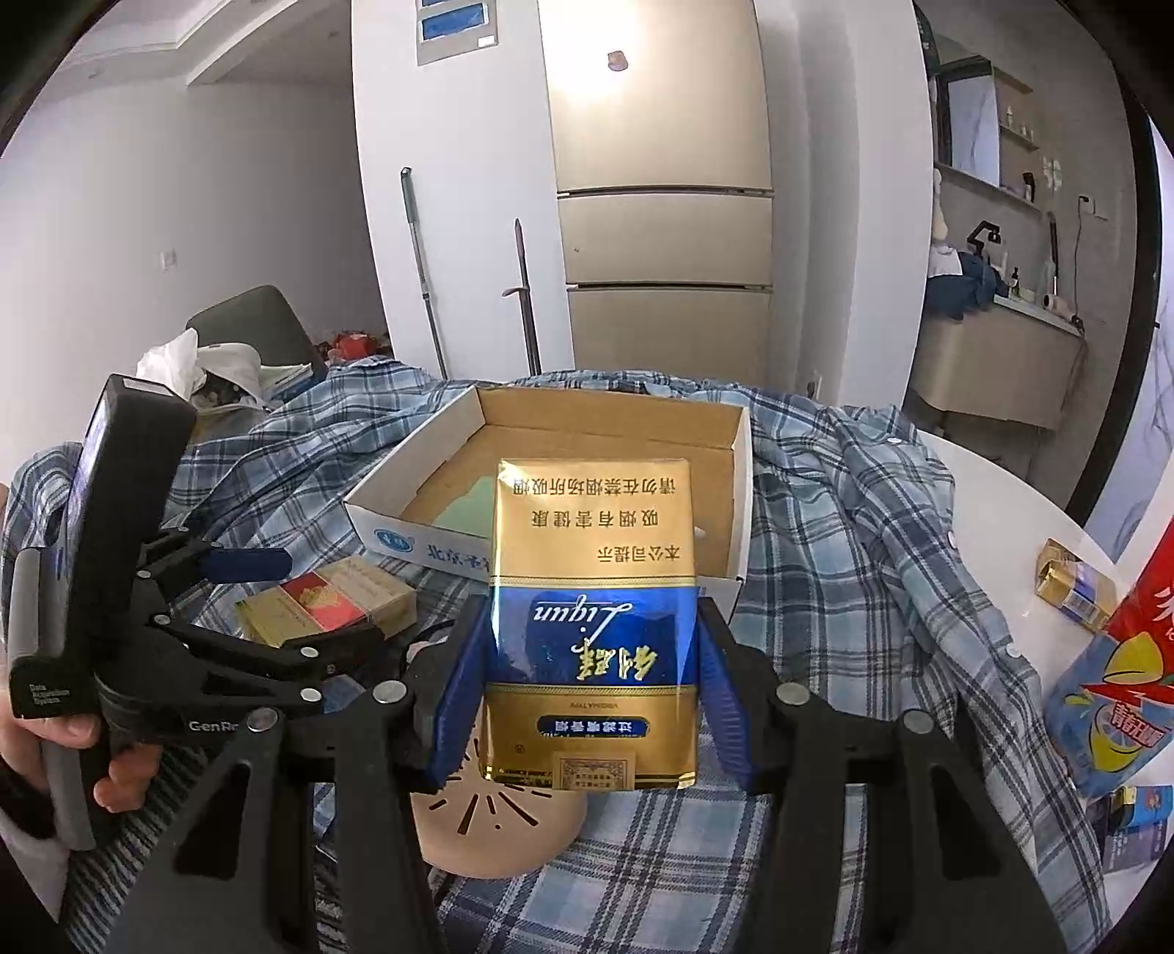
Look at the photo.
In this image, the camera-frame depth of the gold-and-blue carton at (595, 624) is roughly 4.1 in.
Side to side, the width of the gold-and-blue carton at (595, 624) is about 2.0 in.
